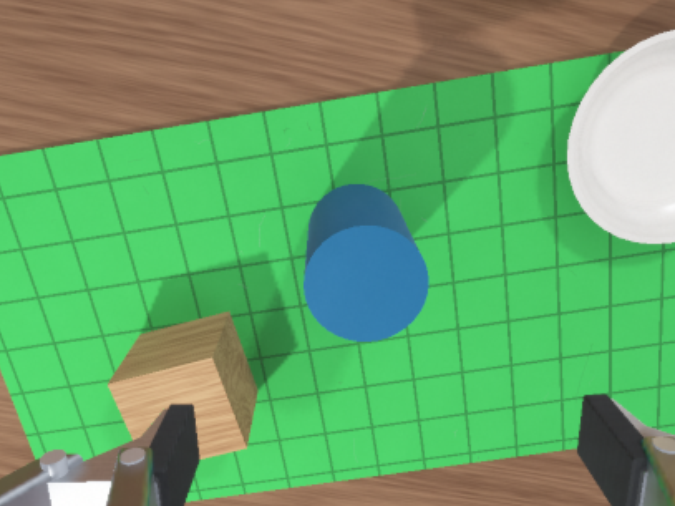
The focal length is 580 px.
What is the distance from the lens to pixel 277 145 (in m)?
0.274

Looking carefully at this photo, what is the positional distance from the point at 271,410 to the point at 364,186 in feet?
0.445

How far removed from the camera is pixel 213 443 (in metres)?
0.268

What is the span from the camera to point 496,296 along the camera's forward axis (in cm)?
30.1

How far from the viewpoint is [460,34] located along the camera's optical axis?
0.263 meters

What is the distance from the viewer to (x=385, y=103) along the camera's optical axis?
0.882ft

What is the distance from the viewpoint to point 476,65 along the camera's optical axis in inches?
10.53

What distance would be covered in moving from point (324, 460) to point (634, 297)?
7.43 inches

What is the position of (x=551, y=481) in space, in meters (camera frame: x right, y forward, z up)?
(0.125, 0.343, -0.134)

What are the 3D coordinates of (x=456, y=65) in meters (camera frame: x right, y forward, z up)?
(0.054, 0.267, 0.085)

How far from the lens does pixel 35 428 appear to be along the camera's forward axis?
32.0cm

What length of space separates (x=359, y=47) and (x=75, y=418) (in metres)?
0.247

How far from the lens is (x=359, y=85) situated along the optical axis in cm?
26.9

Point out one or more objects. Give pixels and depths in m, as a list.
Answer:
- cylinder (362, 266): 0.217 m
- cube (189, 375): 0.256 m
